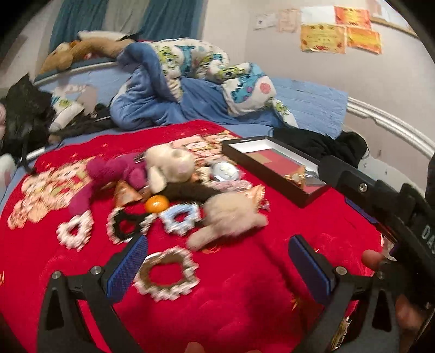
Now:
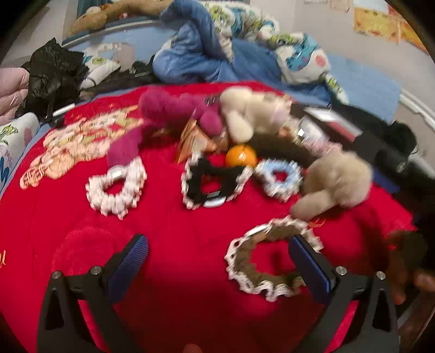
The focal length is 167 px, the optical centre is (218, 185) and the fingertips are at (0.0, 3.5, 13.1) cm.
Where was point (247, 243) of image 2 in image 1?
[146, 264]
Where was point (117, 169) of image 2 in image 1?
[75, 218]
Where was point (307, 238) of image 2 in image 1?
[183, 261]
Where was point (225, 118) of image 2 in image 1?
[147, 173]
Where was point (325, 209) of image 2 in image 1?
[209, 239]
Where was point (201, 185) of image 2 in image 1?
[121, 228]
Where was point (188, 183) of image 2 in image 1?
[114, 227]
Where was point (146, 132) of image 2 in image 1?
[94, 188]
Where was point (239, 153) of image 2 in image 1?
[153, 202]
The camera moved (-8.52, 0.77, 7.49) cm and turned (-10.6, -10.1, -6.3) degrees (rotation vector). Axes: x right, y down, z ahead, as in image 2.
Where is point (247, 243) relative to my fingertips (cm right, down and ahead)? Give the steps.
In image 1: (146, 264)
Lens distortion: too large to triangulate
Estimated depth ≈ 12.3 cm
Right of the camera ≈ 2.3 cm
Down from the camera ≈ 4.5 cm
From the fingertips = (right, down, depth) − fingertips = (2.3, 4.5, 12.3) − (0.0, 3.5, 13.1) = (2.3, 1.0, -0.8) cm
Would closing now pinch that exact spot? maybe
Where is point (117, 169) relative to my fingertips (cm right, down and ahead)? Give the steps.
In image 1: (75, 218)
Lens distortion: too large to triangulate
Estimated depth ≈ 15.9 cm
Right of the camera ≈ -11.1 cm
Down from the camera ≈ -1.8 cm
From the fingertips = (right, down, depth) − fingertips = (-11.1, -1.8, 15.9) − (0.0, 3.5, 13.1) = (-11.1, -5.3, 2.8) cm
Would closing now pinch that exact spot? no
